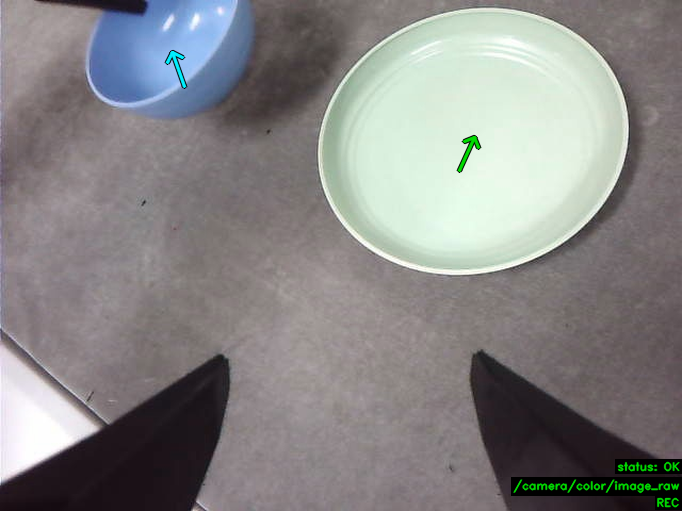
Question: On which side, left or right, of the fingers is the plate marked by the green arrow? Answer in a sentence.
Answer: The answer is right.

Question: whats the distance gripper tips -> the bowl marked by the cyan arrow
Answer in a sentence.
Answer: The bowl marked by the cyan arrow is 40.4 cm away.

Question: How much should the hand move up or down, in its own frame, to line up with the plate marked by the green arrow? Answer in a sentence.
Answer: That's 2.5 cm up, gripper frame.

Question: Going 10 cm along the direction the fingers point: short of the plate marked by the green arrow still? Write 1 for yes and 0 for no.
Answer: 1

